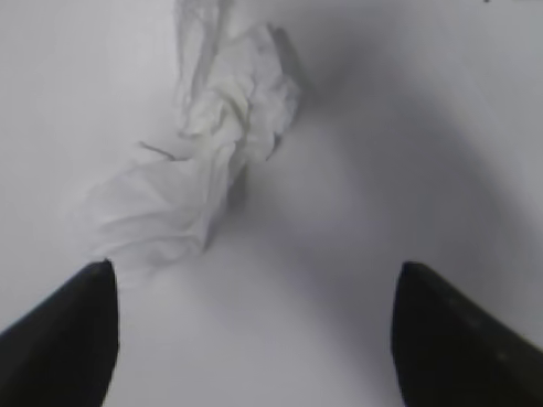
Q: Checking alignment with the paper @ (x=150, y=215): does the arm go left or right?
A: left
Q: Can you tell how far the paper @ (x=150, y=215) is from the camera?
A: 20.3 cm
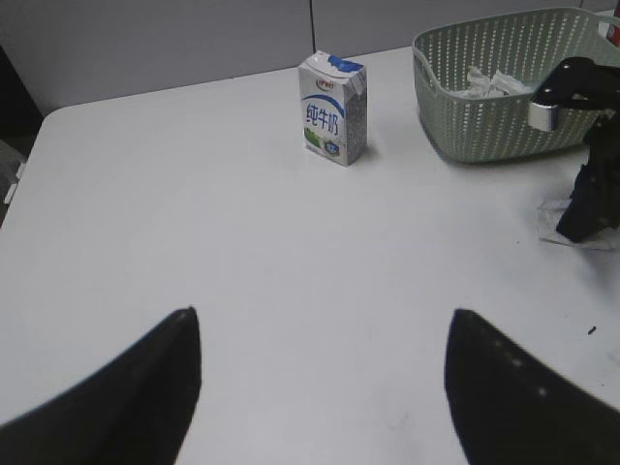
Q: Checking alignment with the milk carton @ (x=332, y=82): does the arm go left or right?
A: right
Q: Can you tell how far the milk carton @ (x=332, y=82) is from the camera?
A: 45.8 cm
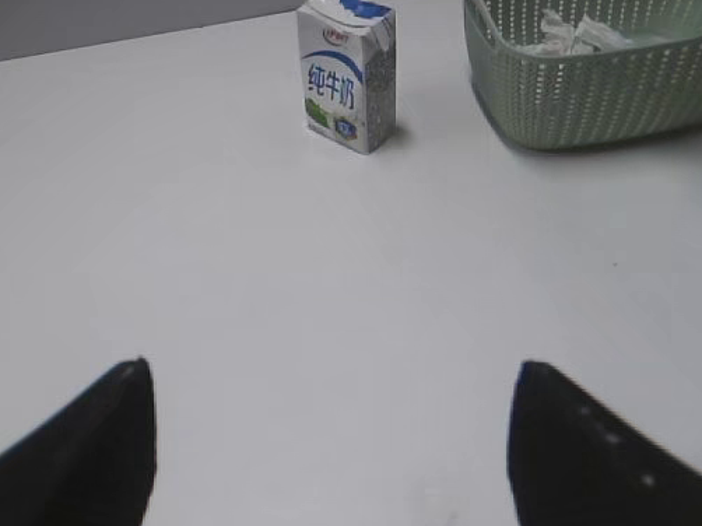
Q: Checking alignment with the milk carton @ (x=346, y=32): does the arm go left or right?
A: right
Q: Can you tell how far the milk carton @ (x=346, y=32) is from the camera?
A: 45.7 cm
